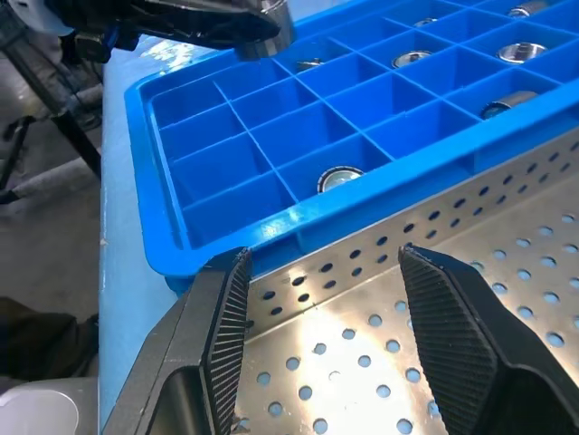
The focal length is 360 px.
Relative to the camera, the point at x=541, y=330 sits at a depth of 15.9 cm.
How much farther the point at x=381, y=59 is than the point at x=327, y=219 from the camera: 14.8 cm.
The segment joining the point at x=381, y=59 and the point at x=327, y=219 has a length of 21.0 cm.
The point at x=203, y=172 appears at a camera distance of 23.8 cm.
The point at x=99, y=389 lies at roughly 18.4 cm from the camera.
